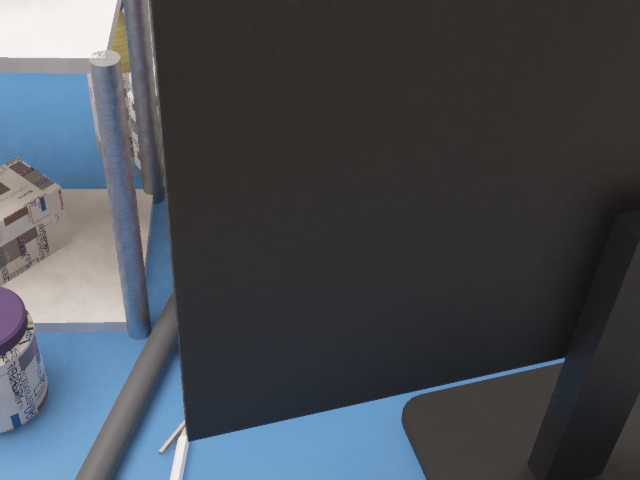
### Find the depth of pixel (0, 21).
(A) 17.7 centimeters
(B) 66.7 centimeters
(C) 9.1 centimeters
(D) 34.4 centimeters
B

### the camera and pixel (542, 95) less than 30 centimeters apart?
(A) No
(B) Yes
A

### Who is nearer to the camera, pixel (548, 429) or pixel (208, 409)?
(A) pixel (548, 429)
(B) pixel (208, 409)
B

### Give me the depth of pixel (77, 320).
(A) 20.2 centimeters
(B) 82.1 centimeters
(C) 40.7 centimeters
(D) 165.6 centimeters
B

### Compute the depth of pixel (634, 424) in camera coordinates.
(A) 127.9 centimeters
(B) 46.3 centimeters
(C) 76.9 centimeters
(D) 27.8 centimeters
C

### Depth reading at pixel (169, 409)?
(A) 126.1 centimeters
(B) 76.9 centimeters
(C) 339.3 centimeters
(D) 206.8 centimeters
B

